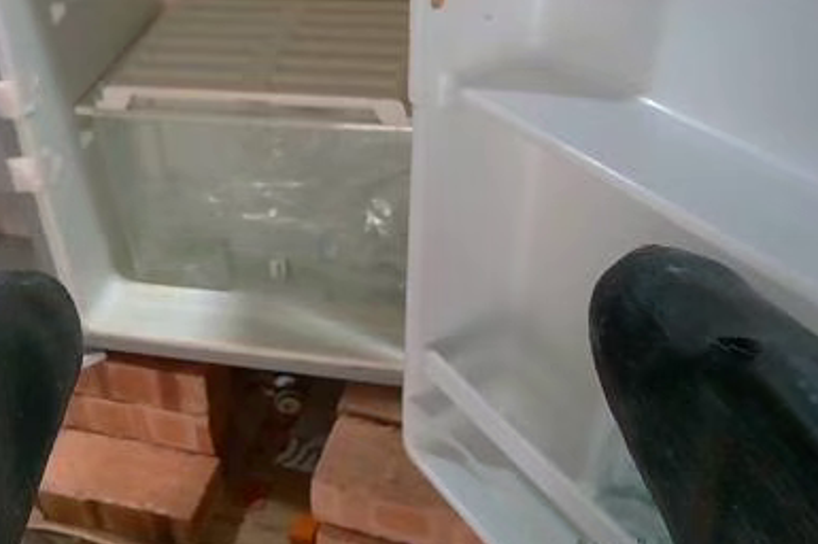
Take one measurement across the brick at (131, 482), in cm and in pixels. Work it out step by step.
Real size ≈ 10.5 cm
Endpoints: (120, 534), (140, 443)
Size in the image = √((140 − 120)² + (534 − 443)²) = 93 px
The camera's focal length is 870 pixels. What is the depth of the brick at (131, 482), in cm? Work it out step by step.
Depth = focal length × real size / size in the image = 870 × 10.5 / 93 = 98.2 cm
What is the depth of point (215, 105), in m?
0.840
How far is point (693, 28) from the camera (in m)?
0.437
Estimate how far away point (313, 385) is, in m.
1.156
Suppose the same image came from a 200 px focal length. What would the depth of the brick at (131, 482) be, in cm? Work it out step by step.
Depth = focal length × real size / size in the image = 200 × 10.5 / 93 = 22.6 cm
